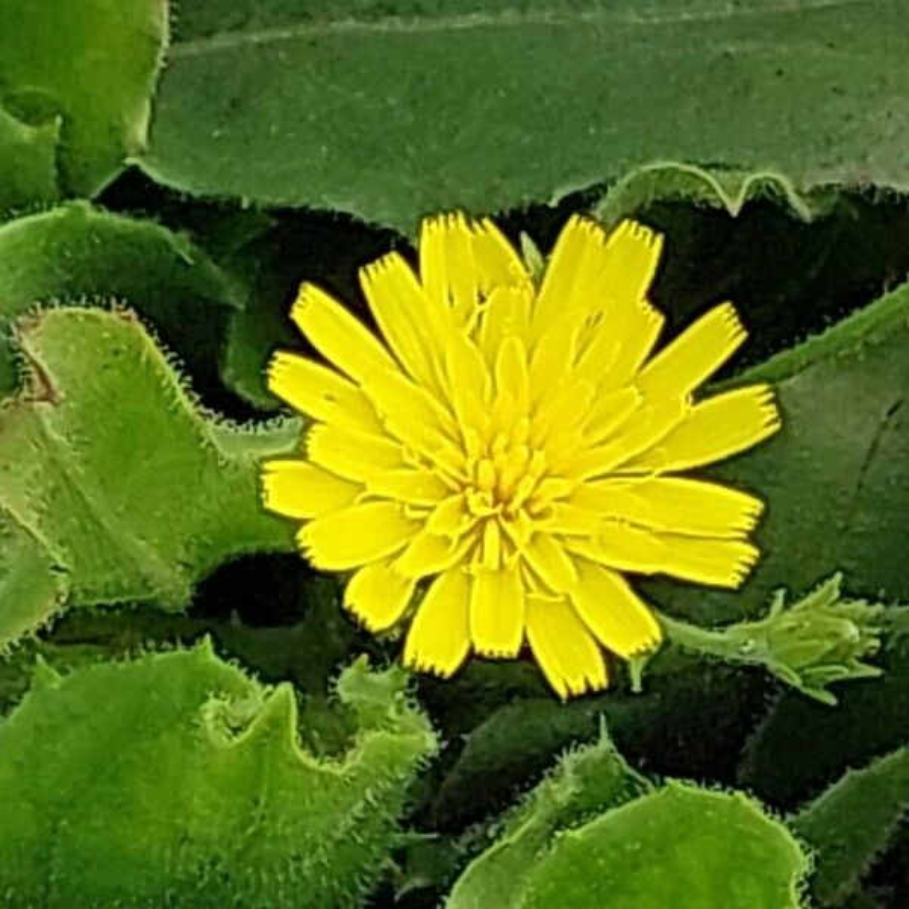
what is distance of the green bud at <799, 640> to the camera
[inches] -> 7.9 in or so.
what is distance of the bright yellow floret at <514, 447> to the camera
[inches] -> 8.0 in or so.
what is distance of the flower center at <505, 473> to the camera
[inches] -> 8.0 in or so.
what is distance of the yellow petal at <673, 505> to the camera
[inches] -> 8.0 in or so.
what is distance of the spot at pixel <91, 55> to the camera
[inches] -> 8.3 in or so.
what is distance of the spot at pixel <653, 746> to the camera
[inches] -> 8.4 in or so.
